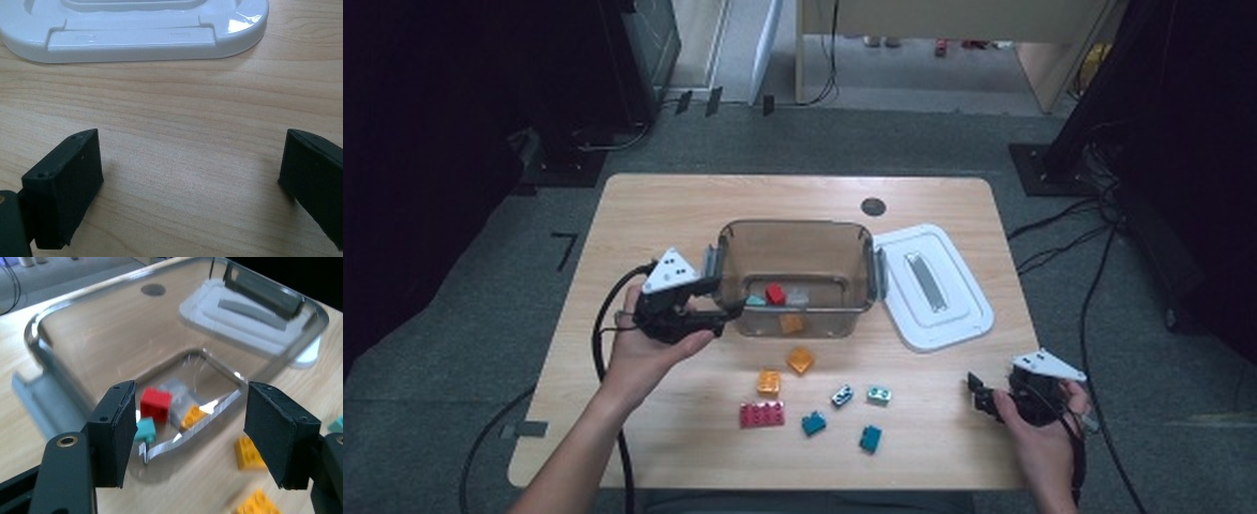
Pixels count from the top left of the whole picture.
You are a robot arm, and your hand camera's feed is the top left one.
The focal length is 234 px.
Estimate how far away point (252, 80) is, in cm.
12.9
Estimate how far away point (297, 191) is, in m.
0.081
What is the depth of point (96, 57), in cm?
13.2
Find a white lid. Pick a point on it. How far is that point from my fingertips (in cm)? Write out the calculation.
Where the fingertips would meet: at (190, 142), depth: about 11.2 cm
White lid: at (132, 27), depth: about 13.7 cm
Ahead = object depth - fingertip depth = 13.7 - 11.2 = 2.5 cm
Right of the fingertips: about -3.2 cm
Down from the fingertips: about -6.6 cm
Total distance = sqrt(ahead^2 + right^2 + down^2) = sqrt(2.5^2 + (-3.2)^2 + (-6.6)^2) = 7.7 cm
